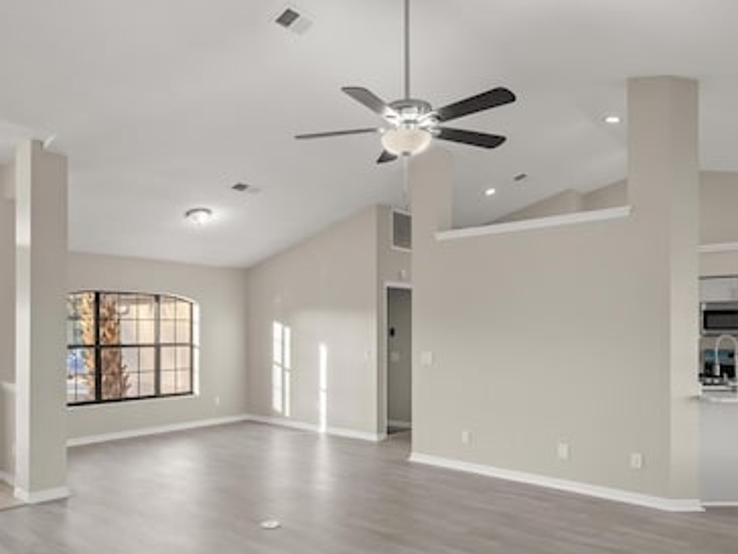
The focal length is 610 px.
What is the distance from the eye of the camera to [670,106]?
5.28m

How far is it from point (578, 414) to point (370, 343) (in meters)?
3.14

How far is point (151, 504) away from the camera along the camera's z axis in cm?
477

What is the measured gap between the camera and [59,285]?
5064 mm

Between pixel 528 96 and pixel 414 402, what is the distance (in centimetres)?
329

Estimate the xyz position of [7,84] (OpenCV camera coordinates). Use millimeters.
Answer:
(-2513, -1329, 4075)

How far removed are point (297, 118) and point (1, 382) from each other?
12.3ft

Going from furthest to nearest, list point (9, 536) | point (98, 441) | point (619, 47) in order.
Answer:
point (98, 441) → point (619, 47) → point (9, 536)

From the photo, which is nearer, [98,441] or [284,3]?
[284,3]

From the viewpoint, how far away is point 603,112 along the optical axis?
6256 mm

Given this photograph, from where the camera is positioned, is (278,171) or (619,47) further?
(278,171)

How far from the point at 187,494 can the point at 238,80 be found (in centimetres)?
351

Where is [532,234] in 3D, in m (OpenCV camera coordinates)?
(1.52, -0.38, 6.05)

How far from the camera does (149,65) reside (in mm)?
4294

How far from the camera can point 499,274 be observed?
6.23 meters

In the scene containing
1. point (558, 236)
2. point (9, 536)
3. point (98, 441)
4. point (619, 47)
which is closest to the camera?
point (9, 536)

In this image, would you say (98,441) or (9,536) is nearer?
(9,536)

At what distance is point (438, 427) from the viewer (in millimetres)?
6519

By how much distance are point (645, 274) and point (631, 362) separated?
0.73 m

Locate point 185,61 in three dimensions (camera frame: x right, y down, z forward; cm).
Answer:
(-132, -152, 435)

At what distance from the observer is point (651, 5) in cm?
404

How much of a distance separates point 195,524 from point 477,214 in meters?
6.46

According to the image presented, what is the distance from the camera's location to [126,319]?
8.11 m
